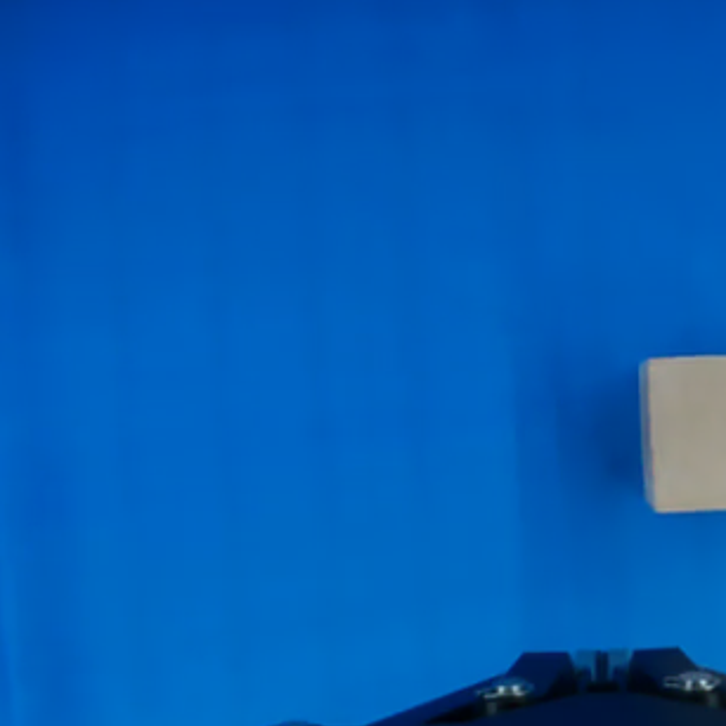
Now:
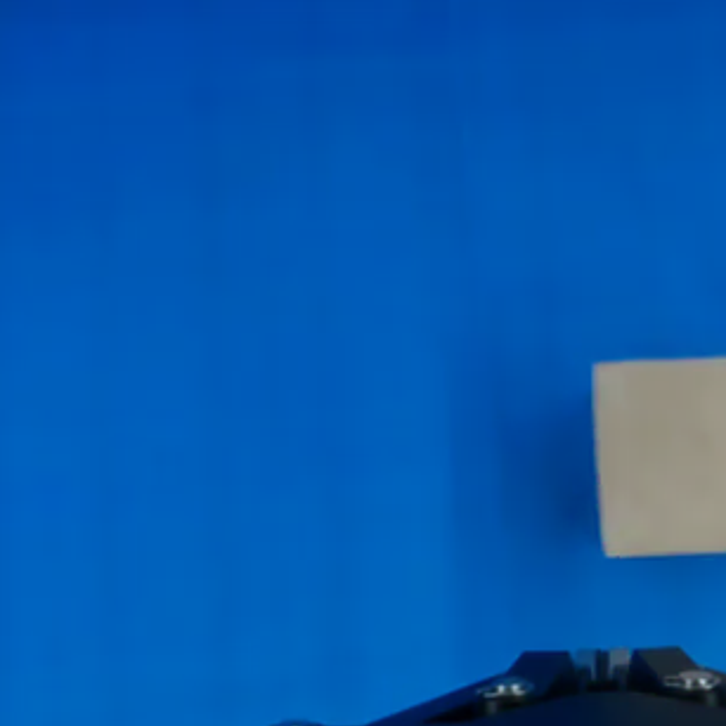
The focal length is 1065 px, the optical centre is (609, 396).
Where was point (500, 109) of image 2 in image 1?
[558, 135]
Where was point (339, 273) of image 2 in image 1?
[425, 273]
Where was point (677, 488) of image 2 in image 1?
[715, 461]
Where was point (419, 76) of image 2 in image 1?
[490, 105]
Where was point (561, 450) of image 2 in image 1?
[611, 421]
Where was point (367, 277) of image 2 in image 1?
[449, 278]
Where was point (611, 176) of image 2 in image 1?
[651, 193]
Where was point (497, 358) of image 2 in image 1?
[558, 345]
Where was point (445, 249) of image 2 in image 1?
[514, 254]
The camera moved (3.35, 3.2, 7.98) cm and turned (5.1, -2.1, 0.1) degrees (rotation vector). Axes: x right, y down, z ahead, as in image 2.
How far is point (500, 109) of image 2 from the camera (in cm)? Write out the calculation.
In image 1: (558, 135)
Lens distortion: small
Corrected for the turn = (558, 135) rotated by (-5.1, 2.1, -0.1) degrees = (597, 234)
Disparity in y = 234 − 109 = 125 px
Pixels from centre = 234 − 396 = -162 px
Depth = (focal length × move down − pixels from centre × move ahead) / disparity = (1065 × 3.2 − (-162) × 7.98) / 125 = (3408 − (-1292.76)) / 125 = 4700.76 / 125 = 37.6 cm
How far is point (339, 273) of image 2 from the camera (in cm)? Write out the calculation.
In image 1: (425, 273)
Lens distortion: small
Corrected for the turn = (425, 273) rotated by (-5.1, 2.1, -0.1) degrees = (466, 369)
Disparity in x = 466 − 339 = 127 px
Pixels from centre = 466 − 609 = -143 px
Depth = (focal length × move right − pixels from centre × move ahead) / disparity = (1065 × 3.35 − (-143) × 7.98) / 127 = (3567.75 − (-1141.14)) / 127 = 4708.89 / 127 = 37.1 cm
